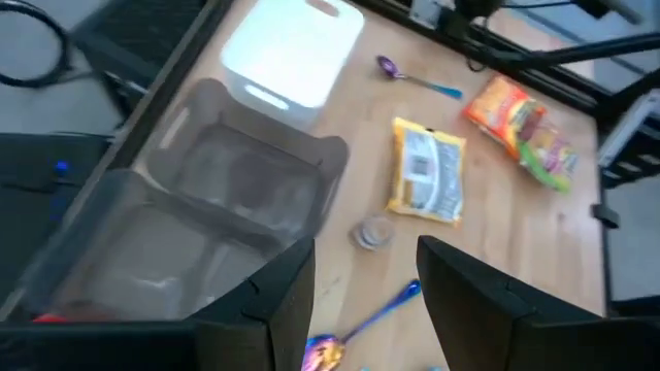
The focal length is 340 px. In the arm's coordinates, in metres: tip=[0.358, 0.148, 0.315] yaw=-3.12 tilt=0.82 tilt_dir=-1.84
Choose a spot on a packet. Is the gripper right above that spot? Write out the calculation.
Packet: pixel (427, 186)
Where the gripper would land: (264, 314)
Gap right in the image ≈ 0.206 m
Gap up in the image ≈ 0.168 m
Image right, in the arm's axes = (cos(yaw), sin(yaw)) = (cos(-3.12), sin(-3.12)) = (-1.000, -0.022)
Image up, in the arm's axes = (-sin(yaw), cos(yaw)) = (0.022, -1.000)
Move = gap right × image right + gap up × image up = 0.206 × (-1.000, -0.022) + 0.168 × (0.022, -1.000) = (-0.202, -0.173) m
Target = tip + move = (0.358, 0.148) + (-0.202, -0.173) = (0.156, -0.025) m
Distance to move = √((-0.202)² + (-0.173)²) = 0.266 m
Lined up (within 0.02 m)? 0.266 ≥ 0.02, so no
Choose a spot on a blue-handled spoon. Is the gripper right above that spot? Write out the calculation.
Blue-handled spoon: pixel (326, 346)
Where the gripper would land: (264, 314)
Gap right in the image ≈ 0.071 m
Gap up in the image ≈ -0.036 m
Image right, in the arm's axes = (cos(yaw), sin(yaw)) = (cos(-3.12), sin(-3.12)) = (-1.000, -0.022)
Image up, in the arm's axes = (-sin(yaw), cos(yaw)) = (0.022, -1.000)
Move = gap right × image right + gap up × image up = 0.071 × (-1.000, -0.022) + (-0.036) × (0.022, -1.000) = (-0.072, 0.034) m
Target = tip + move = (0.358, 0.148) + (-0.072, 0.034) = (0.286, 0.182) m
Distance to move = √((-0.072)² + 0.034²) = 0.080 m
Lined up (within 0.02 m)? 0.080 ≥ 0.02, so no
